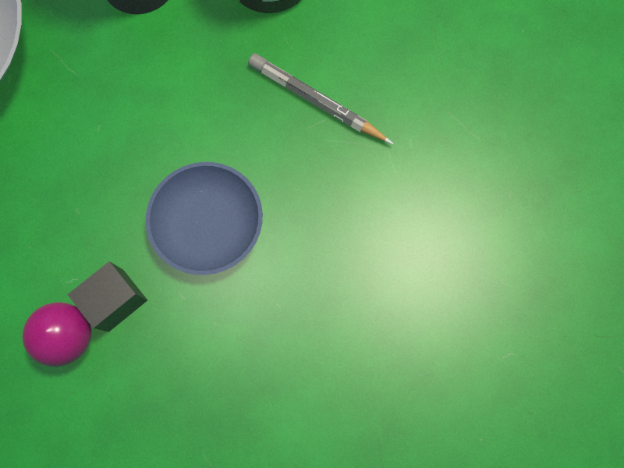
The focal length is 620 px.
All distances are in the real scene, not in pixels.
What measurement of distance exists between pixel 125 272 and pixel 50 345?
0.241ft

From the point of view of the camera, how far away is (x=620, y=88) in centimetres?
48.3

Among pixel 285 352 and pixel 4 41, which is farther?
pixel 4 41

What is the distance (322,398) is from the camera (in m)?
0.429

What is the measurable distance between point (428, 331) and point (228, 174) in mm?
182

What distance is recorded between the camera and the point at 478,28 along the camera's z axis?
49.5cm

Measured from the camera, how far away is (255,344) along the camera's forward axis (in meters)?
0.437

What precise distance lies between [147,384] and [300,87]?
242 mm

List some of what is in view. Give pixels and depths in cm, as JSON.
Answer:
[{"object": "ball", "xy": [56, 335], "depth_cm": 39.8}, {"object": "bowl", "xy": [203, 218], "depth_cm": 45.4}]

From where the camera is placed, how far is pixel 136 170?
0.467m

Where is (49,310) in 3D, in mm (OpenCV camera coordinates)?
(-170, 49, 405)

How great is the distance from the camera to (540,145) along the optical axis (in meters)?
0.472

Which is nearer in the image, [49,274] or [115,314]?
[115,314]

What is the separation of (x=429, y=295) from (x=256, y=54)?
0.223 m

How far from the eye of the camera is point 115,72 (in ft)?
1.592

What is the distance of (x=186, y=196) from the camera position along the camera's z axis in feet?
1.501

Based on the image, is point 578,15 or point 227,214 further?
point 578,15

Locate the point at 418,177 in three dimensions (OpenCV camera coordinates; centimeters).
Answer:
(7.9, -4.2, 46.6)
